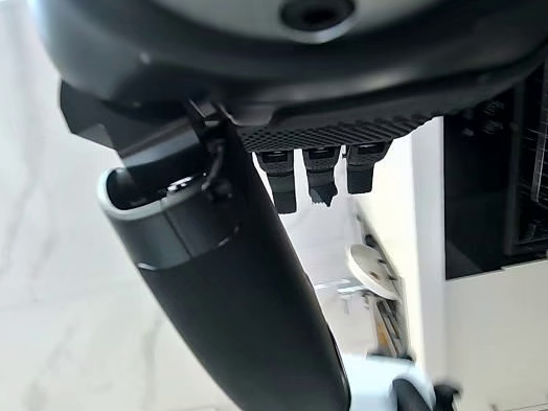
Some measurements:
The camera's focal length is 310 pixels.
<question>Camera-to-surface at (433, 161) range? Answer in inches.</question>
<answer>16.0 in.</answer>
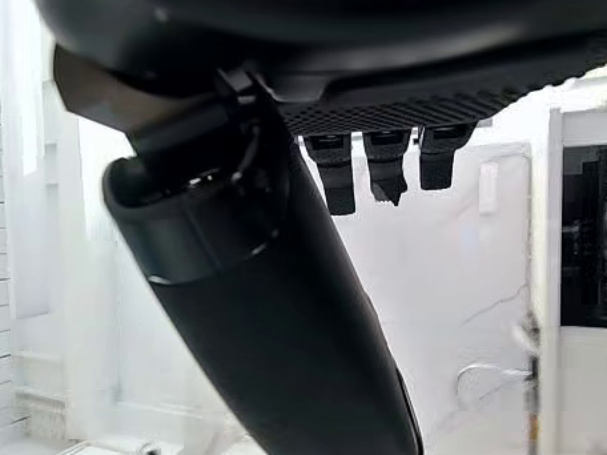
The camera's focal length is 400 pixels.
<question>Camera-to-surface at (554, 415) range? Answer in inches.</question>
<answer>46.8 in.</answer>
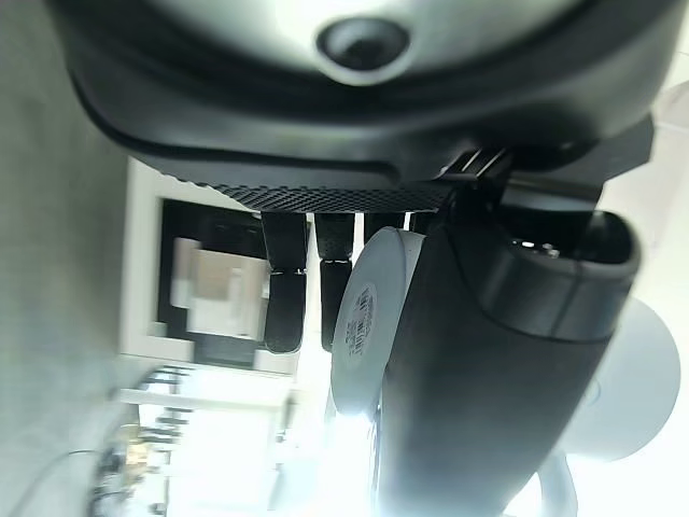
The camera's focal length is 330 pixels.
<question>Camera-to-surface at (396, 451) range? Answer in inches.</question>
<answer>3.0 in.</answer>
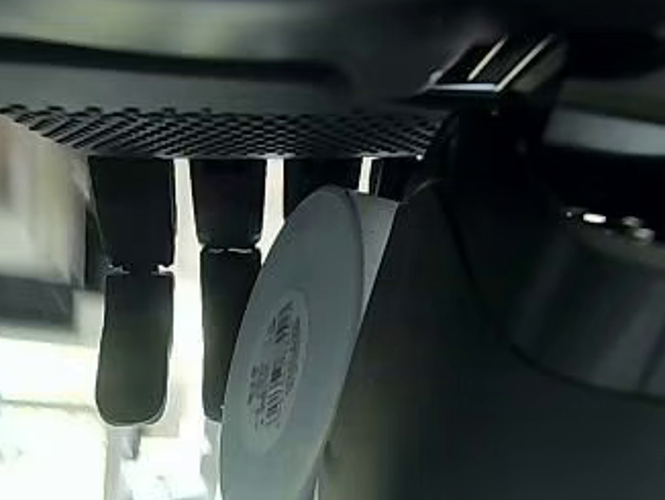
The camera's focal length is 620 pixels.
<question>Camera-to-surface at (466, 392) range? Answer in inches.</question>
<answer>2.5 in.</answer>
